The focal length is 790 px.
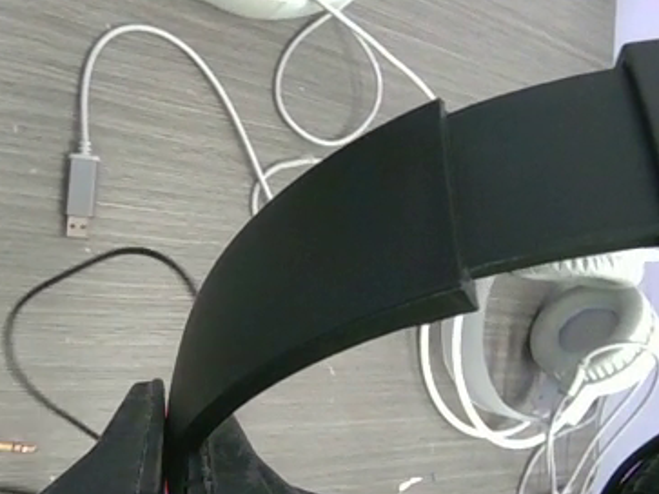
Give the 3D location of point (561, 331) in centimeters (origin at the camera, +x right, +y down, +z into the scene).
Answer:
(20.0, 7.6, 73.3)

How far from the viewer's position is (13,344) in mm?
403

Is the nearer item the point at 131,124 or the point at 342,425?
the point at 131,124

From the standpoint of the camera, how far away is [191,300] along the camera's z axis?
0.49 meters

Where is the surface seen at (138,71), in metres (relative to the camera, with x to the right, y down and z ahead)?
(-0.115, -0.106, 0.470)

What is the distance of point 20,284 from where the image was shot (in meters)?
0.41

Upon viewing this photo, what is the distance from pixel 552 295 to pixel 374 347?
236 millimetres

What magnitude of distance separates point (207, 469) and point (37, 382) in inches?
13.83

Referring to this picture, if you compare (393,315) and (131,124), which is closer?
(393,315)

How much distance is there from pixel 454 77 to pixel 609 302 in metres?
0.23

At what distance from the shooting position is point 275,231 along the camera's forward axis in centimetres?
9.6

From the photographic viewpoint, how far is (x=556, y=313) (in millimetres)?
748

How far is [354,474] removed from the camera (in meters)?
0.59

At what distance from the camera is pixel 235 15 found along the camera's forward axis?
1.727ft

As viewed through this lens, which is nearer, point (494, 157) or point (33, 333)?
point (494, 157)

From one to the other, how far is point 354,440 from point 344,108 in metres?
0.24

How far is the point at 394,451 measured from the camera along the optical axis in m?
0.62

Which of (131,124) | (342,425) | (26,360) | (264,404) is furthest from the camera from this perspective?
(342,425)

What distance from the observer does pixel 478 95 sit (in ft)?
2.34

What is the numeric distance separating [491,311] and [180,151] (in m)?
0.34

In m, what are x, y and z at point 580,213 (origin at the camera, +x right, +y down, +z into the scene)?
(0.022, -0.003, 0.076)

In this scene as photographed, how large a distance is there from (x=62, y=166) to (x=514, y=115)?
38.6cm

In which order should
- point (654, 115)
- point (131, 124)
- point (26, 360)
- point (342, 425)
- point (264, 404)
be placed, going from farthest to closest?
1. point (342, 425)
2. point (264, 404)
3. point (131, 124)
4. point (26, 360)
5. point (654, 115)
